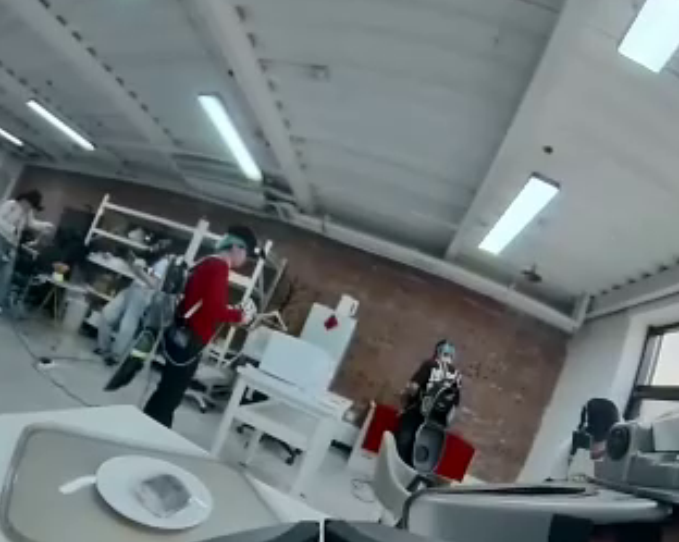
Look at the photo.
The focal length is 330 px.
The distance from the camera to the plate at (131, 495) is 0.29 m.
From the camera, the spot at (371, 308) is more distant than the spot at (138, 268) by 0.94 m.
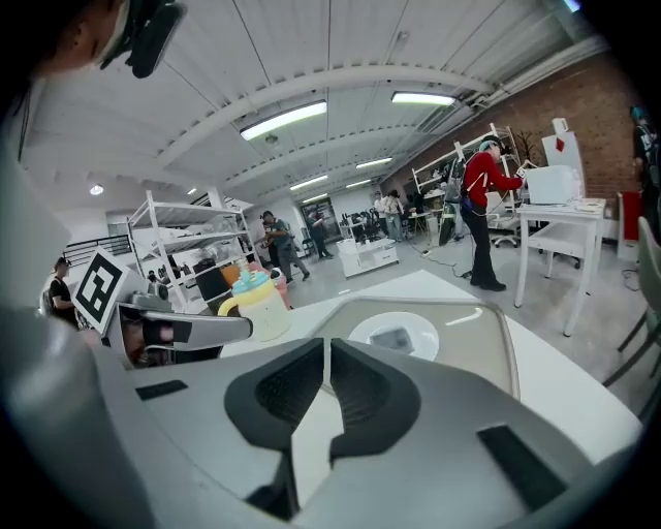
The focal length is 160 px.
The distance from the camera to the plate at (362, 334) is 0.28 m.
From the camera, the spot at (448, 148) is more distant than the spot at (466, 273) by 1.33 m.
